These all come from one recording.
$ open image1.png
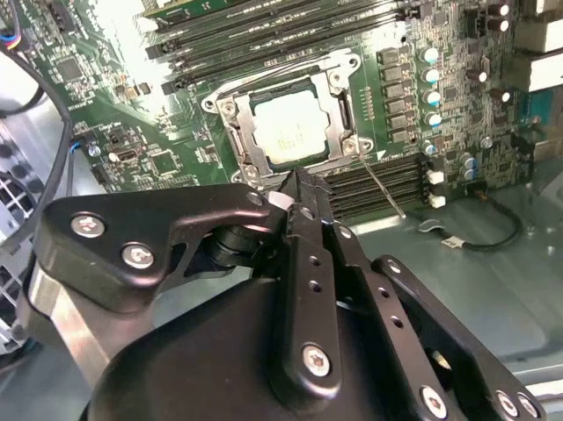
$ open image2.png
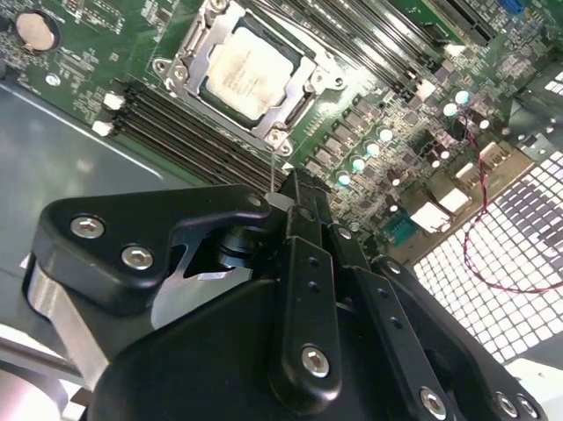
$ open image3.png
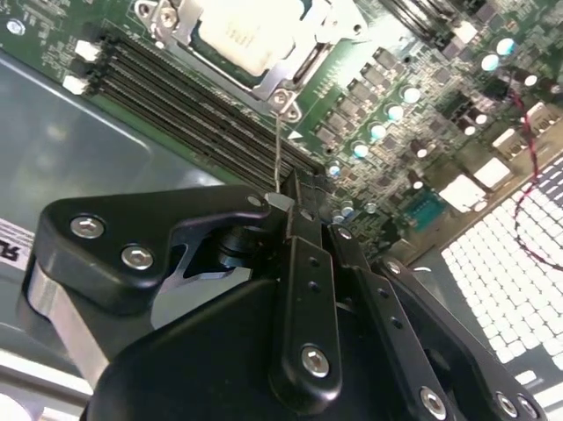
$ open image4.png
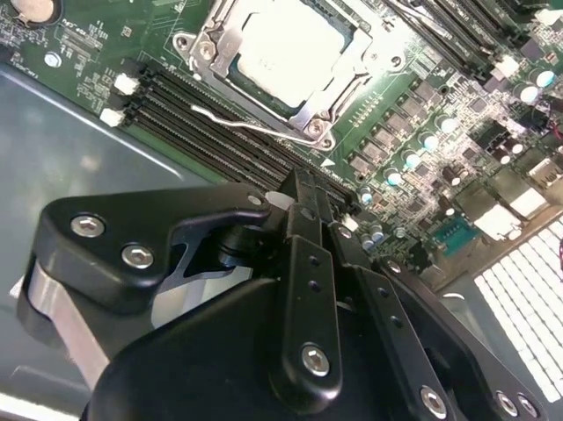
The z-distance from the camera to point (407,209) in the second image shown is 243 millimeters.
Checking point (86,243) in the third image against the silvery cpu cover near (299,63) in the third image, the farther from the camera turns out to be the silvery cpu cover near (299,63) in the third image.
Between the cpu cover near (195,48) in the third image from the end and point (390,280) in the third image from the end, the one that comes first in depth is point (390,280) in the third image from the end.
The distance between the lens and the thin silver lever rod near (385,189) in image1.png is 256 millimeters.
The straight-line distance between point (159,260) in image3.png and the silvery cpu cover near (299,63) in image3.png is 146 millimeters.
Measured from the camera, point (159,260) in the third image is 72 millimeters away.
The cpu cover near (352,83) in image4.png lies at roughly 180 millimeters from the camera.
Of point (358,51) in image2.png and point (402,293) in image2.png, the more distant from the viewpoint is point (358,51) in image2.png.
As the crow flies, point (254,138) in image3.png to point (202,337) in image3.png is 162 millimeters.
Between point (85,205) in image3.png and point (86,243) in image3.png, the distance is 12 millimeters.
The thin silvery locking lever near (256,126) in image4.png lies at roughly 198 millimeters from the camera.
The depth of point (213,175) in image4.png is 216 millimeters.
